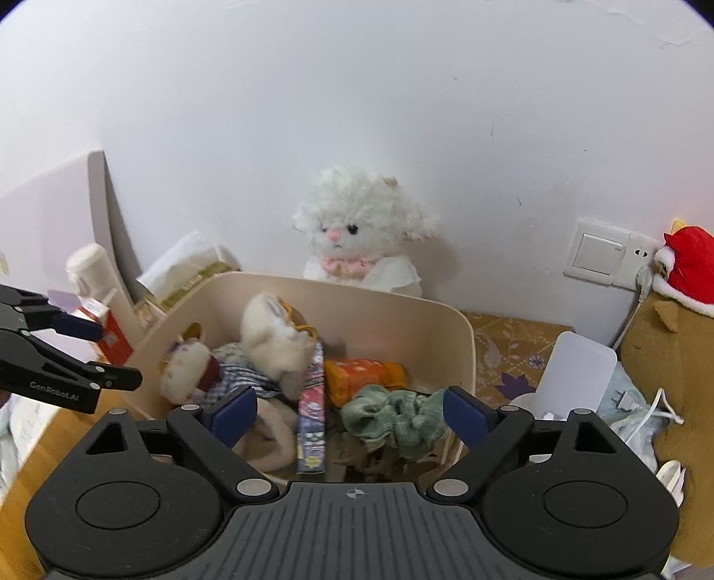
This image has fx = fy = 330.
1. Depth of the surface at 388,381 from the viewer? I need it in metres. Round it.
0.34 metres
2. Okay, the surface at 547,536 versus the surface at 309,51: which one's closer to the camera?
the surface at 547,536
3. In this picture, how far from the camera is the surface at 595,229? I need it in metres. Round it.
0.34 metres
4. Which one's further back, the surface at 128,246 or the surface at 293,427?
the surface at 128,246
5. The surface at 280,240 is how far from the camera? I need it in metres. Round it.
0.49 metres
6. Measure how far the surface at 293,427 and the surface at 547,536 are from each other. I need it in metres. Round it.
0.28 metres
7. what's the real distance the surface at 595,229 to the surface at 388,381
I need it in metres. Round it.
0.34 metres
